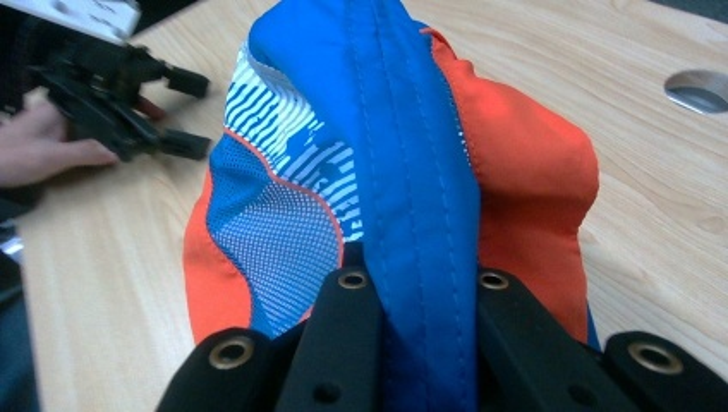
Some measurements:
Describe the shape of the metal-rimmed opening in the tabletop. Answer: It is round, appearing as an oval from this angle.
Camera distance of the surface at column 469, row 205? In cm, please. Answer: 7.9 cm
Is the surface at column 210, row 36 in excess of 89 cm from the lens? Return a boolean. Answer: false
Estimate the camera's range to the point @ column 412, row 172. In cm, please. Answer: 8.0 cm
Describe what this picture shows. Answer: Black gripper fingers hold a blue and orange fabric item with mesh and white-striped sections above a light wood-grain table, while a hand and another black device appear at the left.
Find out if the surface at column 711, row 167 is farther than 50 cm from the camera
Return a boolean. Answer: false
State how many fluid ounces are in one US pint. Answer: 16 fluid ounces
